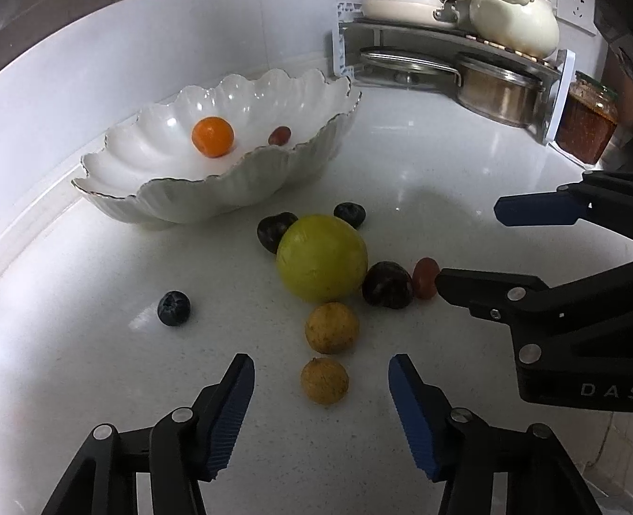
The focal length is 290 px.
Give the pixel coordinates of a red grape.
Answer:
(280, 135)

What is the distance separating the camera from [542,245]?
18.9cm

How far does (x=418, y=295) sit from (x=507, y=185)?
7.39 inches

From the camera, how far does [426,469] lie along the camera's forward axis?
57 mm

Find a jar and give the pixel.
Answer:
[586, 116]

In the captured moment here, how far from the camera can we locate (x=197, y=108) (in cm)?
32.4

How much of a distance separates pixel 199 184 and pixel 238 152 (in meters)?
0.150

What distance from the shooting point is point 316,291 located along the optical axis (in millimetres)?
143

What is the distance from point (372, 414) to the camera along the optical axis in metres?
0.123

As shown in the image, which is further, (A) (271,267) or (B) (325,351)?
(A) (271,267)

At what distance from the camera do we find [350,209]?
0.203 meters

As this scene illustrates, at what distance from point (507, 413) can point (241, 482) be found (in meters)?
0.141

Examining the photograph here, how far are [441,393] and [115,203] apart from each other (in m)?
0.209

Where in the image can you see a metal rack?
(461, 45)

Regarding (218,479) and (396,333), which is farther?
(396,333)

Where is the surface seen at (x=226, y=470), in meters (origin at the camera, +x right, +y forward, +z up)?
(-0.045, 0.107, -0.101)

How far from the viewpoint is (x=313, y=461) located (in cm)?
11.0

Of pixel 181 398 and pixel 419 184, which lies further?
pixel 419 184

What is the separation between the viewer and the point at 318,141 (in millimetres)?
183

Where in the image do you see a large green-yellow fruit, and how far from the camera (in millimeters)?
(321, 257), 140 millimeters

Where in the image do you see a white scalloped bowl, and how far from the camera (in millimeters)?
[212, 192], 168 millimeters

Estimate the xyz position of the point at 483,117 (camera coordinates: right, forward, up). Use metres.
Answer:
(0.270, 0.380, 0.239)
